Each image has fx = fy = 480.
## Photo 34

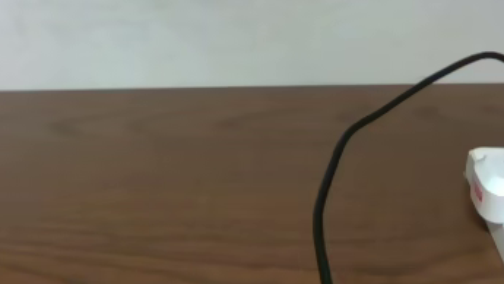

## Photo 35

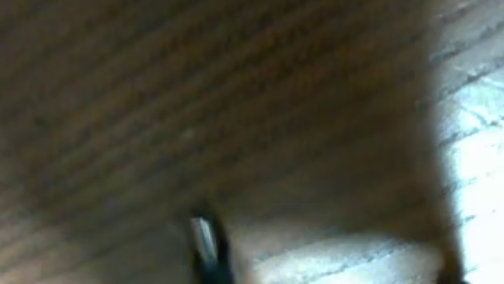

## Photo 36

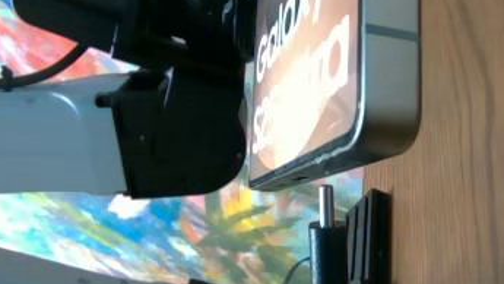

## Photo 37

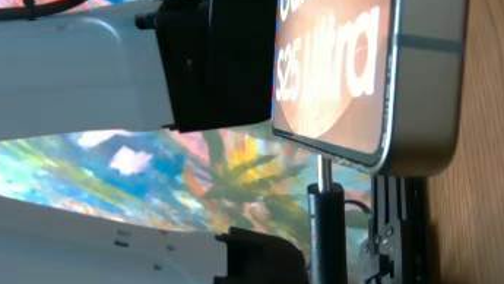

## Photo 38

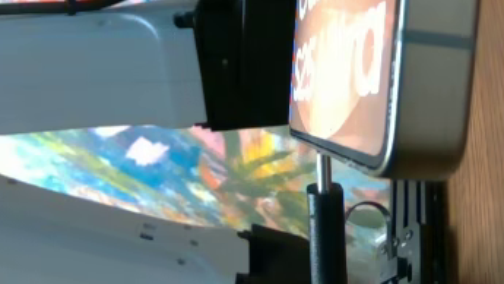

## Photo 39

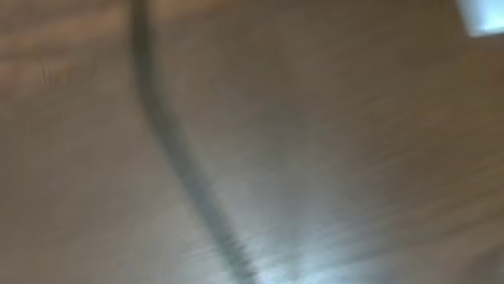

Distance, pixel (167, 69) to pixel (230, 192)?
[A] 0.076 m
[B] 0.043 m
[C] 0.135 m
[A] 0.076 m
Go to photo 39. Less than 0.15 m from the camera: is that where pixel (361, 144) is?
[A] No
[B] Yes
[A] No
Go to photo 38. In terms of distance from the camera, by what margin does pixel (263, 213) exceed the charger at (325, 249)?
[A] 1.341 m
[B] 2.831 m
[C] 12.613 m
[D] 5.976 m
[A] 1.341 m
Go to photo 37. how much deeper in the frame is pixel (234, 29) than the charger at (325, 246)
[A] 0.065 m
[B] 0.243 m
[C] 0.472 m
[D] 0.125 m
[D] 0.125 m
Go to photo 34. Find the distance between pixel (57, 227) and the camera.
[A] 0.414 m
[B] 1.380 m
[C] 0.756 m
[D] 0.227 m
[A] 0.414 m
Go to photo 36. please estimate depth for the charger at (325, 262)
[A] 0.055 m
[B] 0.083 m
[B] 0.083 m
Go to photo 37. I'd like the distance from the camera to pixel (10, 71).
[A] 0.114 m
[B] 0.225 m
[B] 0.225 m
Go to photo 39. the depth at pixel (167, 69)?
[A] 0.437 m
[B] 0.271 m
[B] 0.271 m
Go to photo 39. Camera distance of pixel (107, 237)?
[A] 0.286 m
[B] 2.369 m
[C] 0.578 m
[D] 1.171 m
[A] 0.286 m
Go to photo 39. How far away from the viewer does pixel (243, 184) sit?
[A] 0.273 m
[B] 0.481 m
[A] 0.273 m
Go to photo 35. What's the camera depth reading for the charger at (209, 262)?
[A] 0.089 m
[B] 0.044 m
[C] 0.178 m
[A] 0.089 m
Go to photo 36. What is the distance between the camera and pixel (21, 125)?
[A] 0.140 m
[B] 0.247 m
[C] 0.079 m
[B] 0.247 m
